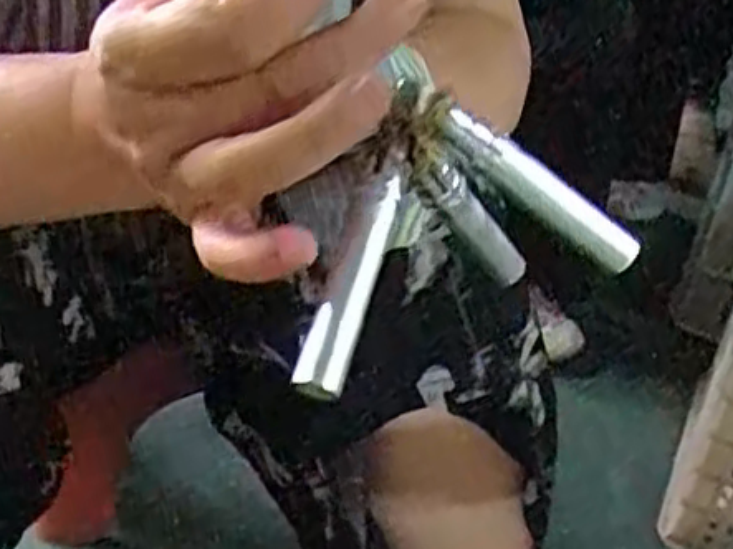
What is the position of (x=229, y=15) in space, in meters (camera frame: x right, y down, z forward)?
(-0.039, -0.073, 0.291)

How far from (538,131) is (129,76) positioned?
769mm

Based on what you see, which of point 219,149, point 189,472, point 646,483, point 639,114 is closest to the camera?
point 219,149

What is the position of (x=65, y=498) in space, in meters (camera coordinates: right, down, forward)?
(-0.265, 0.198, 0.910)

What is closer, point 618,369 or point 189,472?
point 189,472

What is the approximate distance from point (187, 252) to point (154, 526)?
13.51 inches

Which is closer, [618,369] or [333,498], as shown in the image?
[333,498]

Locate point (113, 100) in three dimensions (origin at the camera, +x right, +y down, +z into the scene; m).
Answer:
(-0.078, -0.054, 0.317)

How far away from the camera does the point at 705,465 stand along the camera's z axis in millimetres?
896

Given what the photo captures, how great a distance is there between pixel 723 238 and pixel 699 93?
0.987ft

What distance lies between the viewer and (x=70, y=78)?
0.393m

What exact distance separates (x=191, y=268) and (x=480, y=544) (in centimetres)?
27.2

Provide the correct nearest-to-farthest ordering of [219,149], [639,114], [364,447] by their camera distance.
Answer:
[219,149]
[364,447]
[639,114]

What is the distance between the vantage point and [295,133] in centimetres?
28.9

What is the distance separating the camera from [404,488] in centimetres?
59.0

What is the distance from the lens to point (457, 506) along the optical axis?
0.605m

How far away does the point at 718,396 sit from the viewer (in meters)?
0.880

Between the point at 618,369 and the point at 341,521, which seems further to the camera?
the point at 618,369

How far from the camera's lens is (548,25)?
0.947 metres

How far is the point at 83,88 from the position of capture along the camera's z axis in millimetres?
393

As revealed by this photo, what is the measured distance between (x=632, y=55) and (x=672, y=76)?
0.391 feet

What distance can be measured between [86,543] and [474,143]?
74.0 cm

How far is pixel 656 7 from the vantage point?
3.386 ft
